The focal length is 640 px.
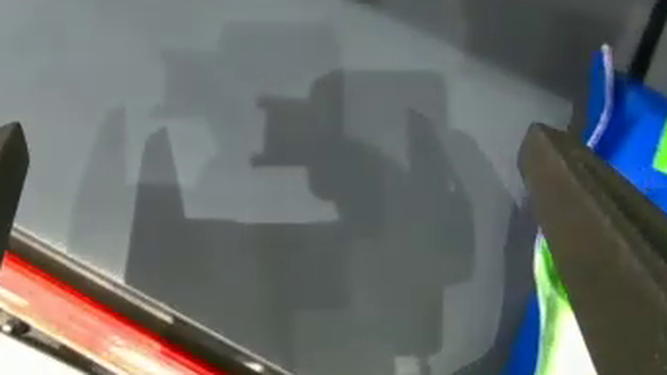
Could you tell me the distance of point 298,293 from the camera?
21.8 centimetres

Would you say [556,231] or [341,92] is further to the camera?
[341,92]

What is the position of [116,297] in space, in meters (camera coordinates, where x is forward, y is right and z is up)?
(0.212, -0.073, -0.038)

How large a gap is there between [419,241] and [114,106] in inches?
4.62

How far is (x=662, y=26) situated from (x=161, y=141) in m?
0.188

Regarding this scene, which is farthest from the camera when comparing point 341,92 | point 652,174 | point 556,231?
point 341,92

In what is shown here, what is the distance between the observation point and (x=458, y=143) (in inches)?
9.30

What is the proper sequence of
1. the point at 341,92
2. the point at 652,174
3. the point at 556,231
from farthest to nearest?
the point at 341,92, the point at 652,174, the point at 556,231

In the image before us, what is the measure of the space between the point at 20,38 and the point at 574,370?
0.212 m

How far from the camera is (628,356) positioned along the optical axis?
0.321 feet

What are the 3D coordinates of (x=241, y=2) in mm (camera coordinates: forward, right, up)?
(239, -35, 70)

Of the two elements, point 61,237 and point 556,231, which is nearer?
point 556,231

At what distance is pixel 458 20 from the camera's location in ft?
0.813

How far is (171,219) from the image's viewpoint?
0.218 meters

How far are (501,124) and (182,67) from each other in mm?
115

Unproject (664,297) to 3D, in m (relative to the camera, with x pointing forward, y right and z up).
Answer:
(0.090, 0.041, -0.014)

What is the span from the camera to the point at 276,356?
0.213 metres

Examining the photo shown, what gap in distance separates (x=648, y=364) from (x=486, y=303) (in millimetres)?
132

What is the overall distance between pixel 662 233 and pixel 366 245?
0.129 metres

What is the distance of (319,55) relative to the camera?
0.238 metres

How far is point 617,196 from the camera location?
0.108 metres

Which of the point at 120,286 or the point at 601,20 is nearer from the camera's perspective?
the point at 120,286

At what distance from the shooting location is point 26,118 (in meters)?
0.220
